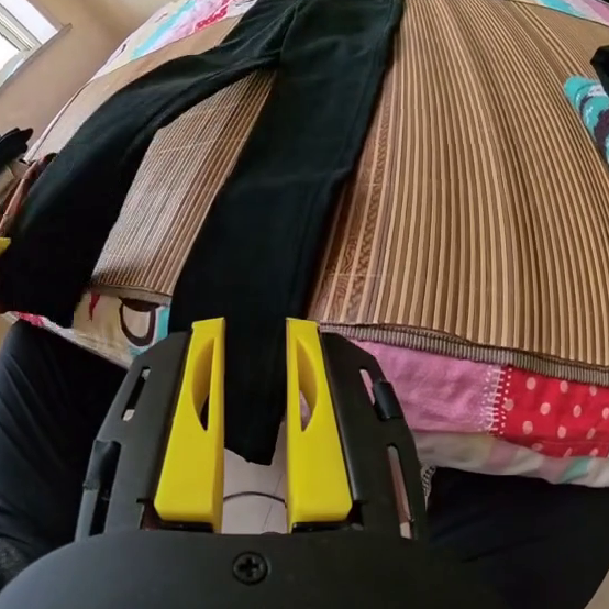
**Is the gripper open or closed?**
It is open.

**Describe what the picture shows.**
A gripper is held over the end of one leg of a dark garment spread out on a brown striped mat on a bed, with someone's legs visible below.

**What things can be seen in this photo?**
Black pants, a brown striped mat, colorful patterned bedding, a gripper with yellow fingers, a person's dark-clothed legs, and part of a window.

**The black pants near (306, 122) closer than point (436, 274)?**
nope

